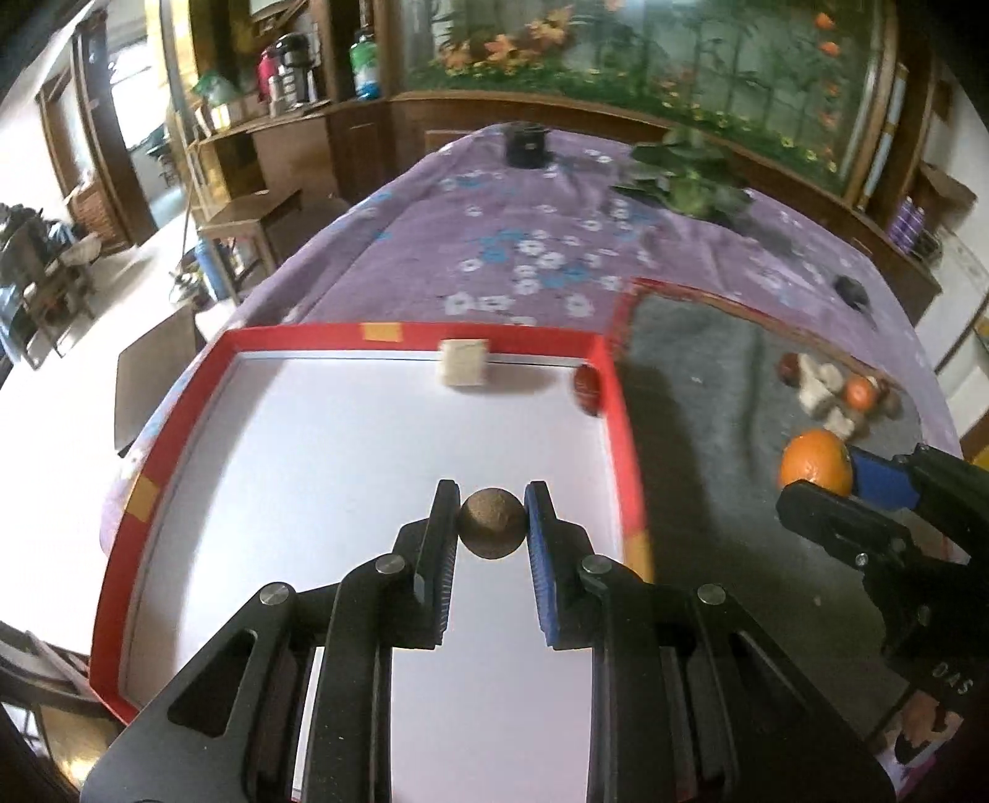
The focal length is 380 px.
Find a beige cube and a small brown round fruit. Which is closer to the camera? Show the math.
Beige cube: at (464, 363), depth ≈ 20.8 cm
Small brown round fruit: at (493, 524), depth ≈ 10.6 cm
Compare the depths: 10.6 < 20.8
Answer: small brown round fruit
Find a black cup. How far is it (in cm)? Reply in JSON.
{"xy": [526, 144], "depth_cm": 42.9}
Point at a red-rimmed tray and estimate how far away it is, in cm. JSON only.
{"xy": [612, 396], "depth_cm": 19.0}
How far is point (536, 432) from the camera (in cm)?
20.3
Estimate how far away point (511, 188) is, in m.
0.407
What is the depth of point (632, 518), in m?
0.148
